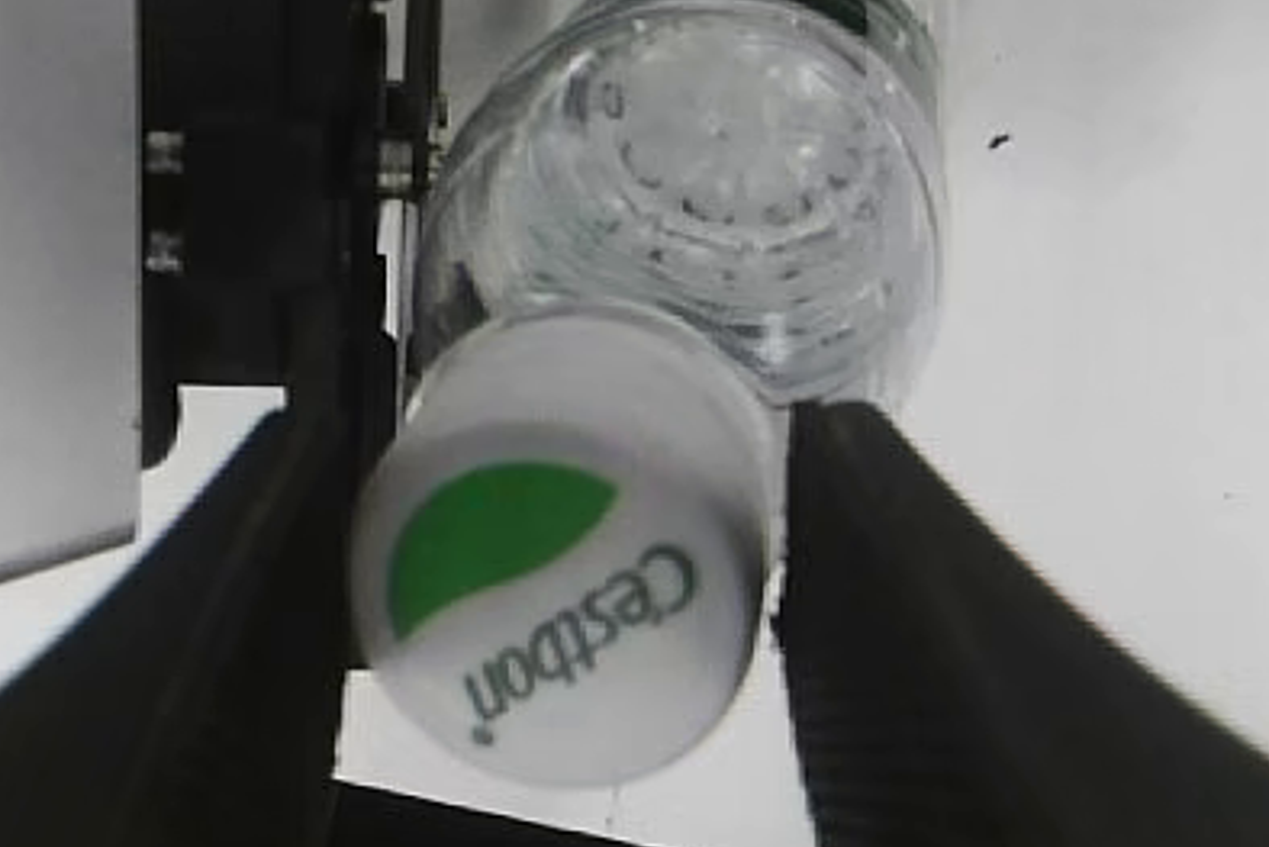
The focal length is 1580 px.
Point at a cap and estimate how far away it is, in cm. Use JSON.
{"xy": [565, 590], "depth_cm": 11.3}
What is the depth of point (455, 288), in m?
0.177
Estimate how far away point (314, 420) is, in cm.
11.4
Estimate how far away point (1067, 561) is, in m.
0.295
